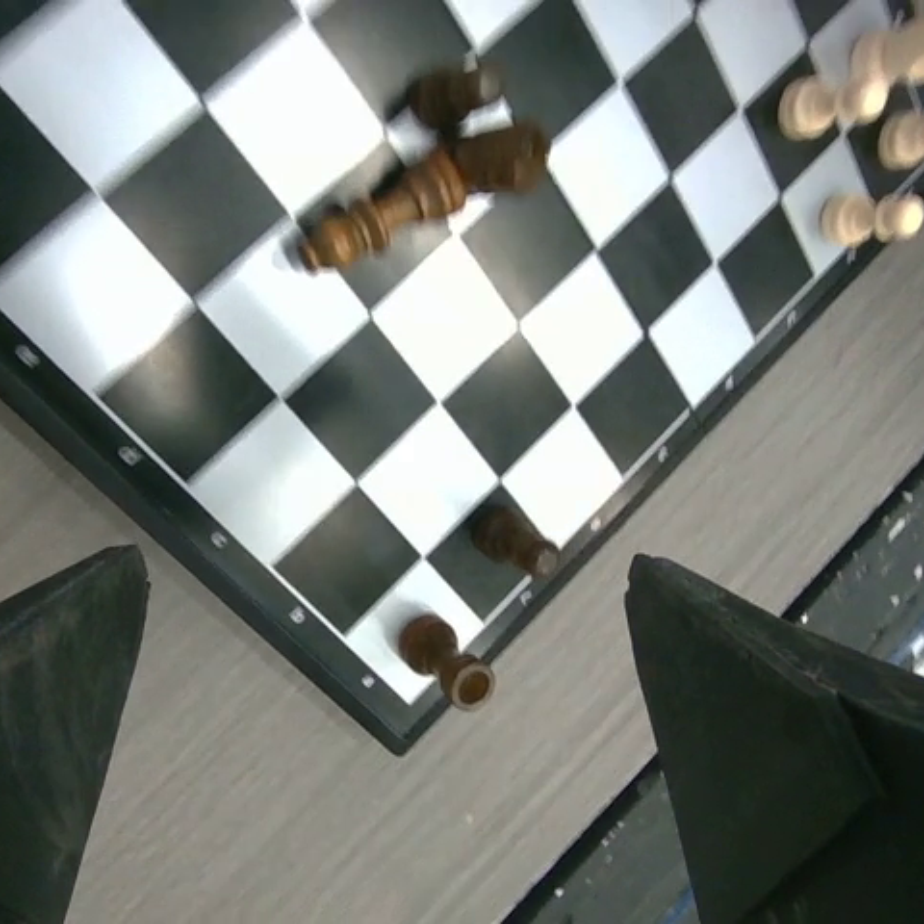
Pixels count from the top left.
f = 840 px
1. Tool tip moves 110 millimeters along its heading. Still short of the dark pawn @ (509, 539) afterwards? Reply YES or NO.
NO.
2. left or right of the gripper, the dark pawn @ (509, 539)?
right
3. Sideways adjustment for the board @ (95, 149)? Measure in millimeters. Positive means right.
-63
4. How far forward must the end effector still travel before its fingertips draw even with the board @ (95, 149)? Measure in millimeters.
88
